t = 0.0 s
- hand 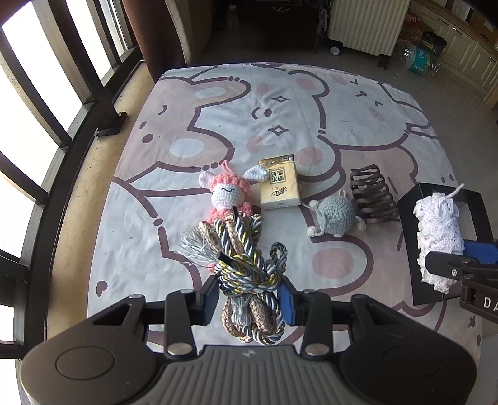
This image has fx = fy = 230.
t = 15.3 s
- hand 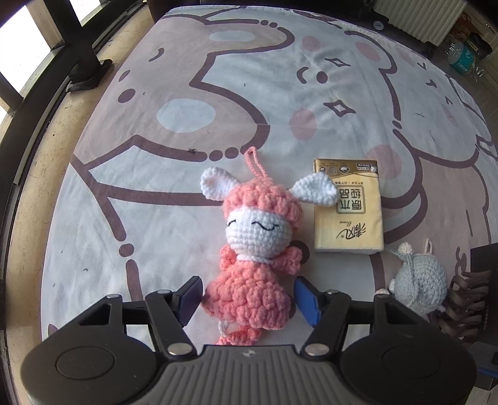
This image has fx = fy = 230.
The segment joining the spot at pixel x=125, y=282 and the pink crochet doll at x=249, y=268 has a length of 114mm.
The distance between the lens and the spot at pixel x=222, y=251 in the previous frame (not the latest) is 138mm.
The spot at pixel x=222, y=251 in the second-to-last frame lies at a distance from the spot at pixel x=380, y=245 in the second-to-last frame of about 280mm.
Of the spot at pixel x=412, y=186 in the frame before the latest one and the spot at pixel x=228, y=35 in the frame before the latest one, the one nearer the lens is the spot at pixel x=412, y=186 in the frame before the latest one.
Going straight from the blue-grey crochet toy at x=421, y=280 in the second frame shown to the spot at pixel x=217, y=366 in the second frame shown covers 164mm.
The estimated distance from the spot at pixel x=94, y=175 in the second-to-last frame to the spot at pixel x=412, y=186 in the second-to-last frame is 673mm.
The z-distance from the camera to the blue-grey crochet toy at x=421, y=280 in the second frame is 138mm.
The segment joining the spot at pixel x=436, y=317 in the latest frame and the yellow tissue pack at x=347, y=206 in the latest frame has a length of 164mm.
